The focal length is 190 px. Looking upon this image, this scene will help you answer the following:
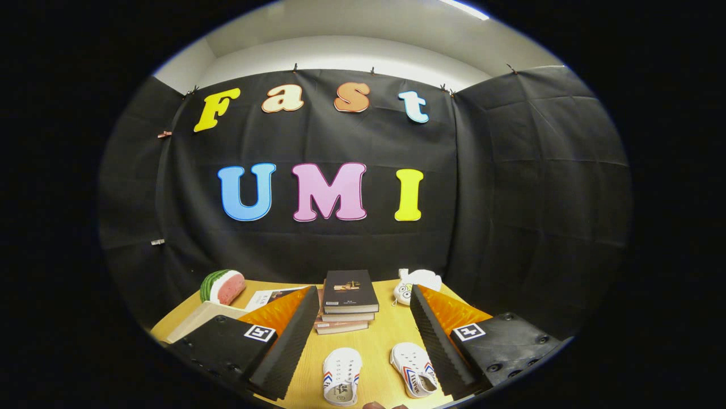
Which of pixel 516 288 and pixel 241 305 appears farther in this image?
pixel 516 288

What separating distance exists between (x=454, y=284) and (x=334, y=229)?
90.8 cm

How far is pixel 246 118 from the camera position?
2.435 ft

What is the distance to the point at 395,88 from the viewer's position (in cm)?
90.5

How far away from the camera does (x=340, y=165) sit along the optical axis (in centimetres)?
88.7

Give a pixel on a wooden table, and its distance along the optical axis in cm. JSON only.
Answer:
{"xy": [374, 346], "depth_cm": 38.3}

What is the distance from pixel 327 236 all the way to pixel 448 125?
1.074 metres

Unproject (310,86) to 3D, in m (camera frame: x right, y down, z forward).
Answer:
(-0.331, -0.829, 0.793)

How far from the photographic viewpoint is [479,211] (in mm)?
965

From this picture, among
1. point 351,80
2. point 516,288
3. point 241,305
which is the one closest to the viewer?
point 241,305

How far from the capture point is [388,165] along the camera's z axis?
942 millimetres

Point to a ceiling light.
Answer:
[465, 8]

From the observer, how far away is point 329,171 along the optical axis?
879 millimetres

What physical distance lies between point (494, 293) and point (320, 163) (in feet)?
4.165

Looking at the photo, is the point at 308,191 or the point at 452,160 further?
the point at 452,160

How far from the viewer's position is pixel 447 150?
1016mm

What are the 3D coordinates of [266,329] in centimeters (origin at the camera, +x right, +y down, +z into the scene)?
(-5.1, 6.8, 6.4)

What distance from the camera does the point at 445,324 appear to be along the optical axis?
80mm

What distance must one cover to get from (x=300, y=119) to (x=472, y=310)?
1044mm
